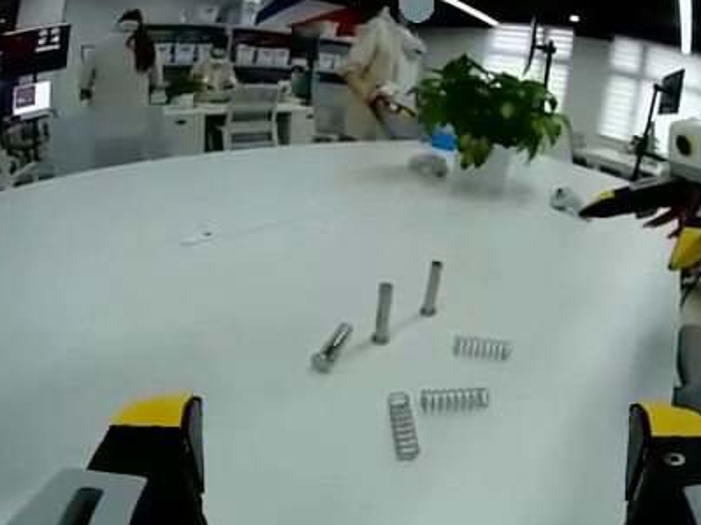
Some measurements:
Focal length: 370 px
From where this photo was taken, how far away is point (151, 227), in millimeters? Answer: About 527 millimeters.
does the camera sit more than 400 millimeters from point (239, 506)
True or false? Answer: false
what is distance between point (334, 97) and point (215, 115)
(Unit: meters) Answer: Around 1.099 meters.
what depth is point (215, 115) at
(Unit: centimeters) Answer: Looks like 287.0 centimeters.
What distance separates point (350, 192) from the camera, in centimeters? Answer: I'd estimate 77.1 centimeters.
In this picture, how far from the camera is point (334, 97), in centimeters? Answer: Roughly 256.2 centimeters.
